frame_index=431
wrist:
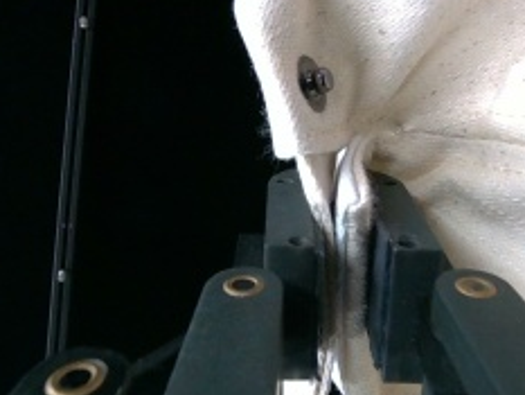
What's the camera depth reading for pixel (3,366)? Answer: 41.3 inches
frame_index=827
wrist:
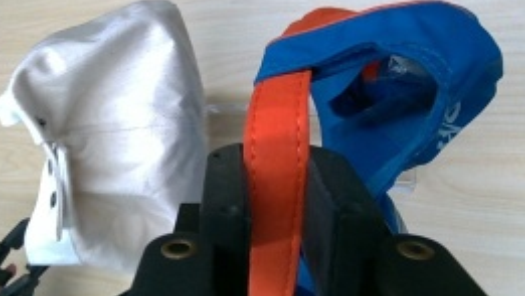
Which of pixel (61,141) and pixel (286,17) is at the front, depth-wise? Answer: Pixel (61,141)
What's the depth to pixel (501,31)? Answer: 15.0 inches
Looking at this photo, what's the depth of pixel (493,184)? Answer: 15.1 inches
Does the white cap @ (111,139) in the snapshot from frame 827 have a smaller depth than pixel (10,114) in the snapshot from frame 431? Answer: Yes
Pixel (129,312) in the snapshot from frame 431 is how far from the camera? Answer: 43.0 inches
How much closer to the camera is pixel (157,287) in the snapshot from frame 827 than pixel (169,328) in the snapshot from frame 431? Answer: 41.7 inches
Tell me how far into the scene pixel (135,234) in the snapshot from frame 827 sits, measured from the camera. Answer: 11.9 inches
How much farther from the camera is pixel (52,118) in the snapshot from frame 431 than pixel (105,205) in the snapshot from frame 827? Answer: 28.4 inches
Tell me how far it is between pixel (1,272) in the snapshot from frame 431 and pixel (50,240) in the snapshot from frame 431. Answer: 4.3 inches
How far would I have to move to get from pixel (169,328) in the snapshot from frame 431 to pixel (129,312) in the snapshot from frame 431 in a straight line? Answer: 3.8 inches
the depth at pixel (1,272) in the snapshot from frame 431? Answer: 40.0 inches
